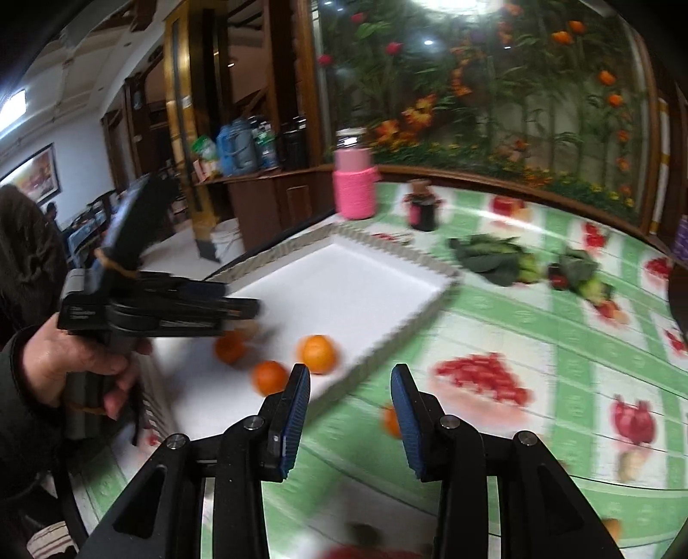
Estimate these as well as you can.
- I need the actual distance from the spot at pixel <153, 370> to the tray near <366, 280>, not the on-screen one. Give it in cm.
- 27.4 cm
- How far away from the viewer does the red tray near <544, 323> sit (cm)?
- This image doesn't seem to have a red tray in it.
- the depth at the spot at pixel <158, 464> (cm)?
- 5.0 cm
